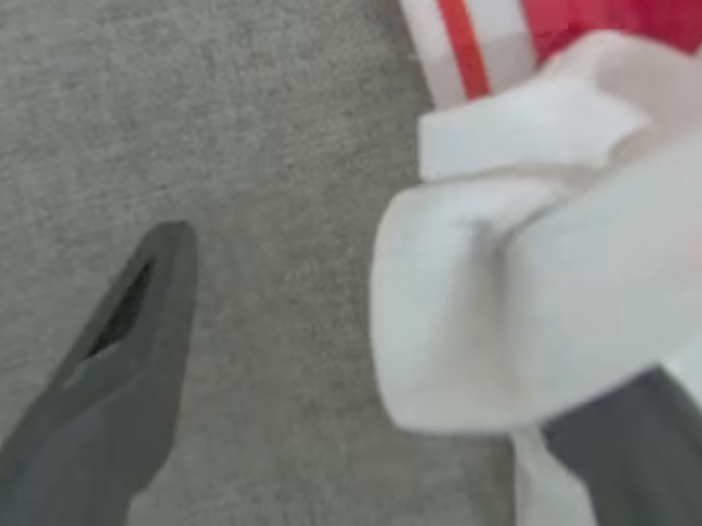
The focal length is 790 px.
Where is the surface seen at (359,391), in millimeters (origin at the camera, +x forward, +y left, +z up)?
(113, -1, -17)

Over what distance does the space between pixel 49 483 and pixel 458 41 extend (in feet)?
0.230

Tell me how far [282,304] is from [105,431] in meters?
0.038

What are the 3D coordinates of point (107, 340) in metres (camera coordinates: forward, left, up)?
(0.083, 0.025, -0.008)

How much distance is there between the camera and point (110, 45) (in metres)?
0.102

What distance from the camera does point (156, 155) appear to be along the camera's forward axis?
105 millimetres

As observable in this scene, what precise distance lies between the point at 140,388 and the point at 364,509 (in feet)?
0.157

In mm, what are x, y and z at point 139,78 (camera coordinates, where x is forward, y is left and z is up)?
(103, 28, 24)

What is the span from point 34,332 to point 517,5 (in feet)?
0.254

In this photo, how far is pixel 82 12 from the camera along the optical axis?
102 millimetres

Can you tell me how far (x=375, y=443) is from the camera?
11.4 cm

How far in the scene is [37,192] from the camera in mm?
105

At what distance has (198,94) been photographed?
104mm

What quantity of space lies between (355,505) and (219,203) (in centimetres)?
4.6

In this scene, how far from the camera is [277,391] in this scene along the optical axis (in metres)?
0.112

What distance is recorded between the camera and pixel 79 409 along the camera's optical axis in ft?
0.243

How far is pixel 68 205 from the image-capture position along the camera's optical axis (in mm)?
105
